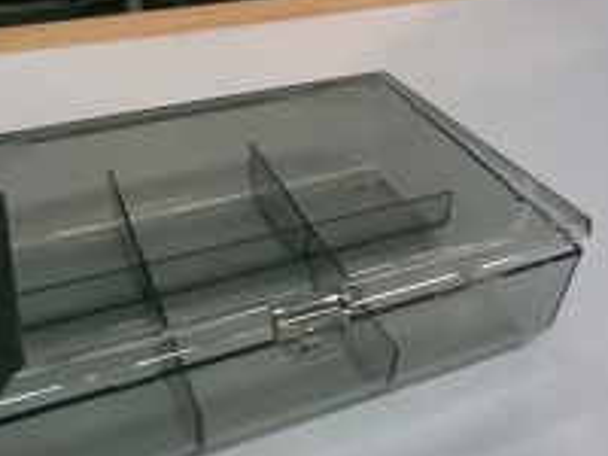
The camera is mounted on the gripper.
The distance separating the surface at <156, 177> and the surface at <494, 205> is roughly 131 mm.
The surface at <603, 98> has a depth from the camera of 379 mm.
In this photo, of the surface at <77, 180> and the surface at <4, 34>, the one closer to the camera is the surface at <77, 180>.
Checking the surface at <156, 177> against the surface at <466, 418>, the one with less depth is the surface at <466, 418>.
